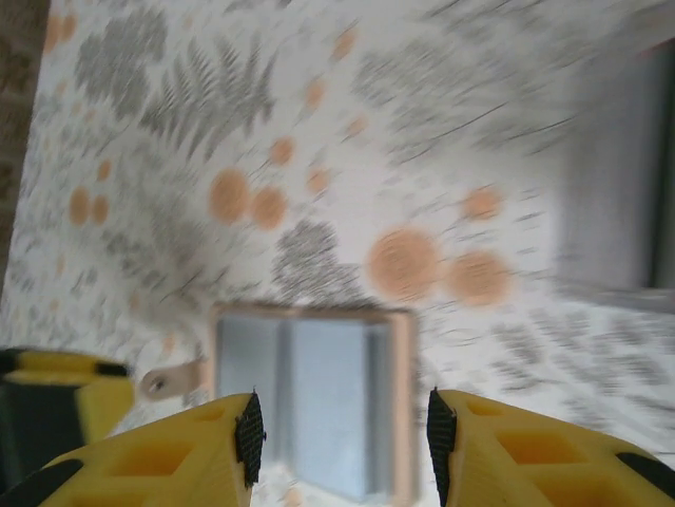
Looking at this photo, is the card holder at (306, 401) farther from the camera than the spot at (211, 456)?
Yes.
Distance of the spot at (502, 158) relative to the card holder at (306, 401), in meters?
0.180m.
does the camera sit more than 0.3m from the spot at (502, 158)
No.
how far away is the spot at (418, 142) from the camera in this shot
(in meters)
0.228m.
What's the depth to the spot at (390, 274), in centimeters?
23.4cm.
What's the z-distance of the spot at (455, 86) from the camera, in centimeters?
21.9cm.
